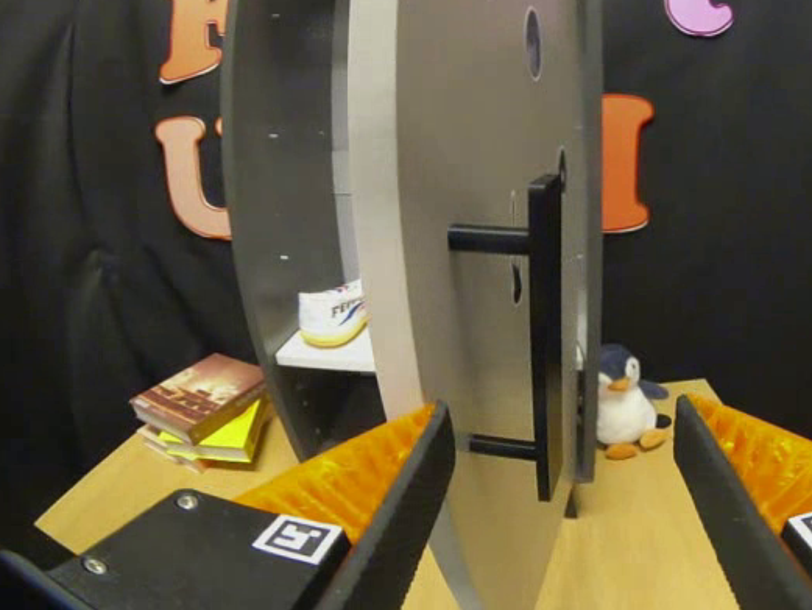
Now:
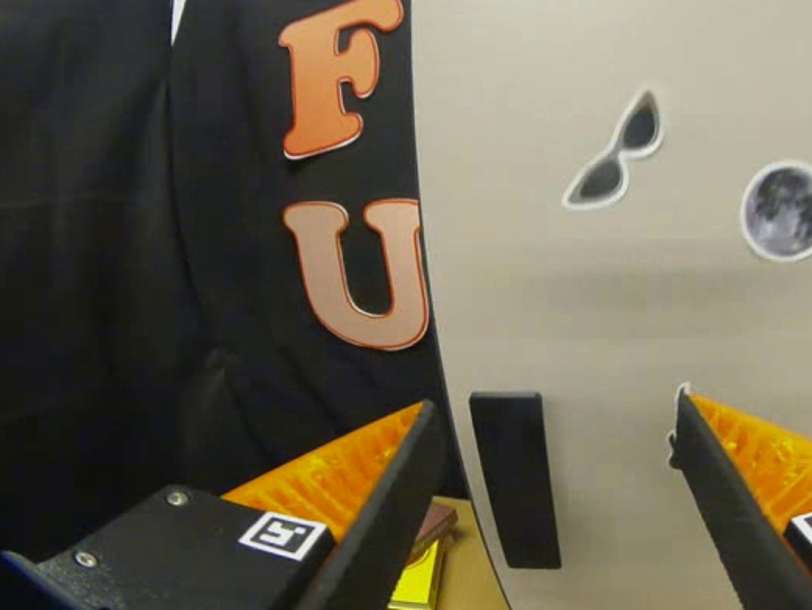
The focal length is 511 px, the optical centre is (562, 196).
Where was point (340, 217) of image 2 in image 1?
[198, 128]
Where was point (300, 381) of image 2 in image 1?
[160, 276]
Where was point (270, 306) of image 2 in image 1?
[139, 210]
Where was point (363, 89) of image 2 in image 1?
[224, 29]
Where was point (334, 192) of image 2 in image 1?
[195, 109]
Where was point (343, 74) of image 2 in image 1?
[210, 17]
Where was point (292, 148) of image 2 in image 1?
[166, 75]
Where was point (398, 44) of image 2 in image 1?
out of view
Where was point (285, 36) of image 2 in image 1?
out of view
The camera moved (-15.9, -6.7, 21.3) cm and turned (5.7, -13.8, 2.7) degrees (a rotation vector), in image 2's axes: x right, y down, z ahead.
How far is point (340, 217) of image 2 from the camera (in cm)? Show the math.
Match in image 1: (198, 128)
Lens distortion: too large to triangulate
Depth ≈ 76.0 cm
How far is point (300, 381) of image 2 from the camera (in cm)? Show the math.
Match in image 1: (160, 276)
Lens distortion: too large to triangulate
Depth ≈ 79.1 cm
